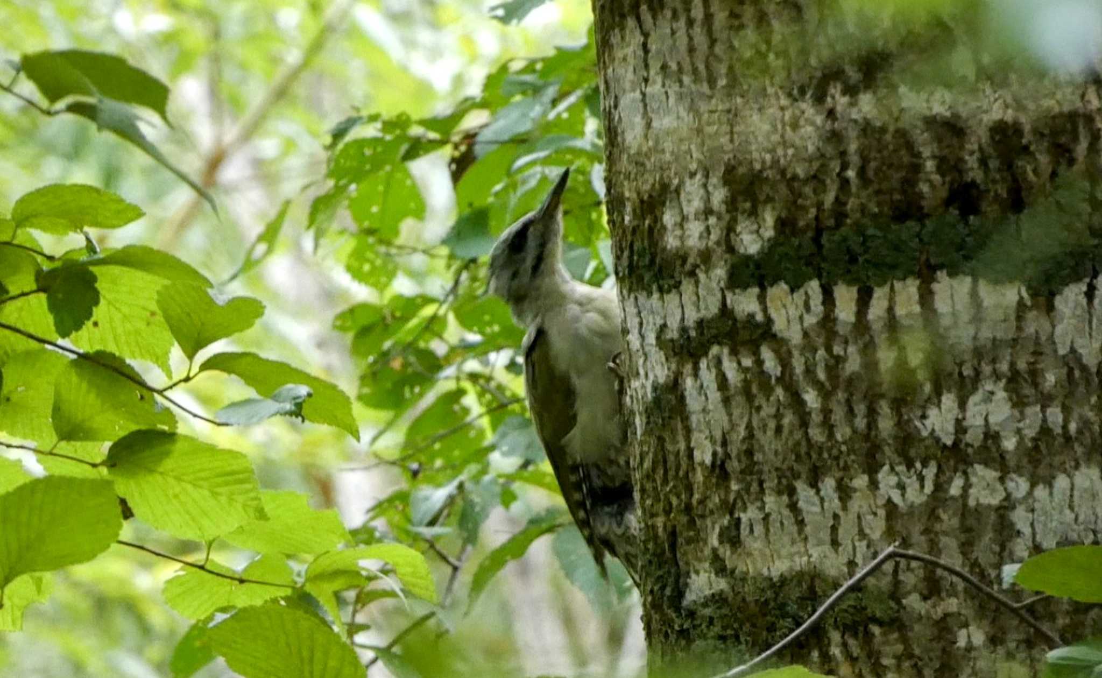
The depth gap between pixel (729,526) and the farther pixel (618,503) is 46 centimeters.
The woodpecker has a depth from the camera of 112 centimeters.
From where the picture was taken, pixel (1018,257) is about 68 centimeters away.
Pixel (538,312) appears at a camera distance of 115 centimeters.
